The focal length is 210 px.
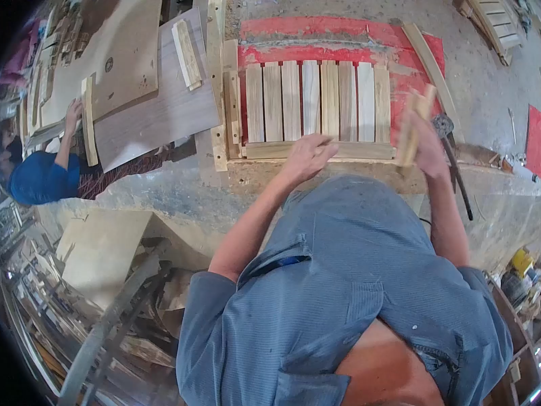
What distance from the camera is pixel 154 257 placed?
1.61 metres

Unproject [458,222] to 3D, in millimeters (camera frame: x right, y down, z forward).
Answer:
(378, 44, 292)

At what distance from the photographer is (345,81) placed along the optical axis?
1.498ft

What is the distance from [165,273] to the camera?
1.83 meters

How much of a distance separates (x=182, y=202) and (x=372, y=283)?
5.456 ft

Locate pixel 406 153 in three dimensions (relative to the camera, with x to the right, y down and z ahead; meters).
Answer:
(0.278, -0.102, 0.353)

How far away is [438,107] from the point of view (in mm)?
415

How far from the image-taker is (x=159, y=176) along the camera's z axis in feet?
5.12

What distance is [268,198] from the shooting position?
415 millimetres

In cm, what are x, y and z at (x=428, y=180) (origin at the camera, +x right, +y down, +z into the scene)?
(32.5, -4.4, 33.6)

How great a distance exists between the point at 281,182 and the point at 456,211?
1.238ft

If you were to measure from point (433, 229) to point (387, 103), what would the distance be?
0.36 m

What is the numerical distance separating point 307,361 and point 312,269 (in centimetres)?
10.5

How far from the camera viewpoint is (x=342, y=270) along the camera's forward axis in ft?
0.67

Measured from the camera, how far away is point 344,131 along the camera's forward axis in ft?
1.70

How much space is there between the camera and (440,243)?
0.31 metres

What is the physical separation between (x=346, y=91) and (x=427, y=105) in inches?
9.40
